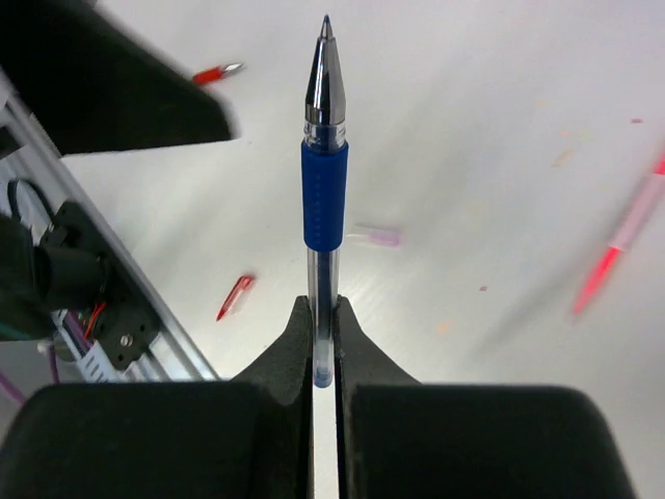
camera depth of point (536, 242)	10 in
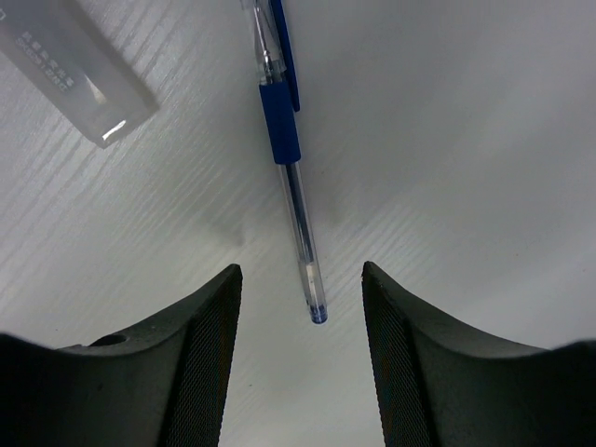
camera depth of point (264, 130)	5 in
